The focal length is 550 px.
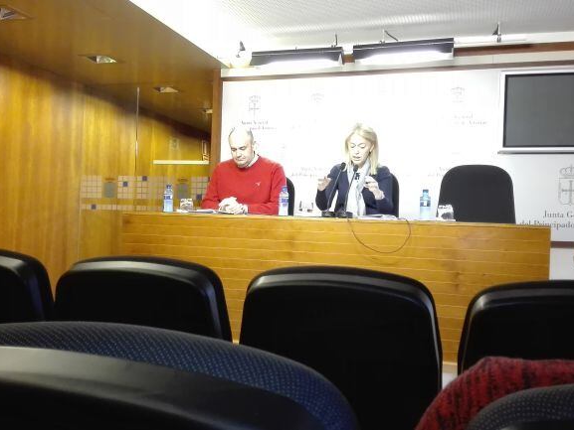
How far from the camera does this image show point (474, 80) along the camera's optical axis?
198 inches

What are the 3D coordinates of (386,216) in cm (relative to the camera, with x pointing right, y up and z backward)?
(55, -1, -307)

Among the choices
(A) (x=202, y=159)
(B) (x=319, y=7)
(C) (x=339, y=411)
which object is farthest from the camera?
(A) (x=202, y=159)

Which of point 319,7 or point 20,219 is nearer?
point 319,7

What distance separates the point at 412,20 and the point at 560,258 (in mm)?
2492

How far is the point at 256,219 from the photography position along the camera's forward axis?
9.68ft

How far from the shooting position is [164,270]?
44.5 inches

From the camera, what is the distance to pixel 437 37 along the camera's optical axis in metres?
5.29

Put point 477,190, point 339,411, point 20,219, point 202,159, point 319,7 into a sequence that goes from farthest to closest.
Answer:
point 202,159 → point 20,219 → point 319,7 → point 477,190 → point 339,411

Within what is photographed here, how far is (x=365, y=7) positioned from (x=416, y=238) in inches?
104

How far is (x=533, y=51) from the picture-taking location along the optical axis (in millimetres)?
4949

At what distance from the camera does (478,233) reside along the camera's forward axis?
2.67 metres

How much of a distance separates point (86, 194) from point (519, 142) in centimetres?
470

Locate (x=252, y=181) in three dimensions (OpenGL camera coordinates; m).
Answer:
(-0.25, 0.24, -3.95)

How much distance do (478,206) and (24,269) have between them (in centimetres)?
314

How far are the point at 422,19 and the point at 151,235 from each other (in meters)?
3.17

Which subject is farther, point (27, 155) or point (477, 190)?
point (27, 155)

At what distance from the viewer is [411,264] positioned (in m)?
2.76

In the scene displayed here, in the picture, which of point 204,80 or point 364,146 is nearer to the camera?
point 364,146

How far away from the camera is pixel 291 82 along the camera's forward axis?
551cm

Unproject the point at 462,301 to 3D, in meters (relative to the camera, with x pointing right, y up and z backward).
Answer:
(0.85, -0.42, -2.67)

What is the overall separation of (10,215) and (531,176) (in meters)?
4.93

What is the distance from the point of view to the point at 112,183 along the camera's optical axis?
22.0ft
